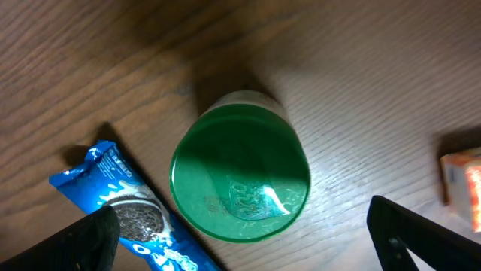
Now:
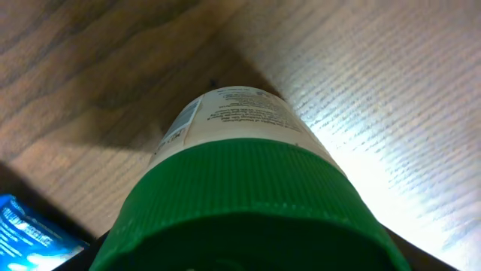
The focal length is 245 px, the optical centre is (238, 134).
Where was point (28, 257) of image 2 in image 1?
[119, 182]
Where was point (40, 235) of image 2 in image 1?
[126, 170]
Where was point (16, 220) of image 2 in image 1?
[116, 157]
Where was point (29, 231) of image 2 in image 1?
[121, 166]
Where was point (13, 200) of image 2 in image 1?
[115, 146]
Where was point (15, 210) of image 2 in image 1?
[115, 151]
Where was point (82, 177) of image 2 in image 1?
[154, 138]
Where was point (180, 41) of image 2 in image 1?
[228, 58]
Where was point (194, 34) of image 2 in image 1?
[237, 54]
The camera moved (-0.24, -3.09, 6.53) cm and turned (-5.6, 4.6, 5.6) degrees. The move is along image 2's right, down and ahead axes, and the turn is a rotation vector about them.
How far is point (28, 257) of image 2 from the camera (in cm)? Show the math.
Match in image 1: (119, 182)
Lens distortion: small
With the camera's turn undone = (119, 182) rotated by (5.6, -4.6, -5.6) degrees = (100, 172)
Shift in y = 172 − 257 = -85 px
Pixels from centre = 172 − 134 = 38 px
Depth = (focal length × move down − pixels from centre × move ahead) / shift = (245 × (-3.09) − 38 × 6.53) / (-85) = (-757.05 − 248.14) / (-85) = -1005.19 / (-85) = 11.8 cm
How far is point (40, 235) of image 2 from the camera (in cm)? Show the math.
Match in image 1: (126, 170)
Lens distortion: small
With the camera's turn undone = (126, 170) rotated by (5.6, -4.6, -5.6) degrees = (106, 159)
Shift in y = 159 − 235 = -76 px
Pixels from centre = 159 − 134 = 25 px
Depth = (focal length × move down − pixels from centre × move ahead) / shift = (245 × (-3.09) − 25 × 6.53) / (-76) = (-757.05 − 163.25) / (-76) = -920.3 / (-76) = 12.1 cm
